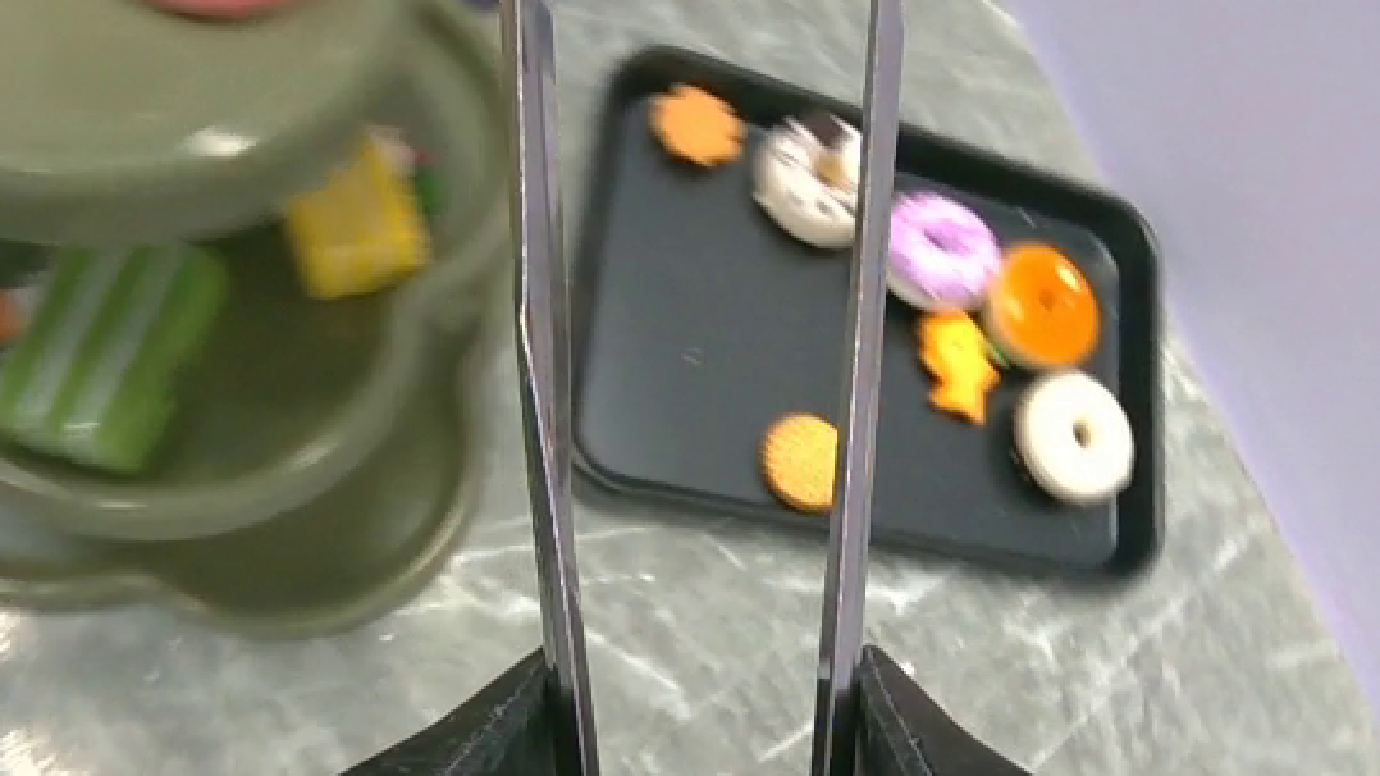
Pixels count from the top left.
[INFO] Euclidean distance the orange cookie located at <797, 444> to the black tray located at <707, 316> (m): 0.08
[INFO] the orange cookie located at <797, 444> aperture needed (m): 0.04
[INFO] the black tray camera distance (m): 0.52
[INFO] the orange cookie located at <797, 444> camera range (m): 0.51
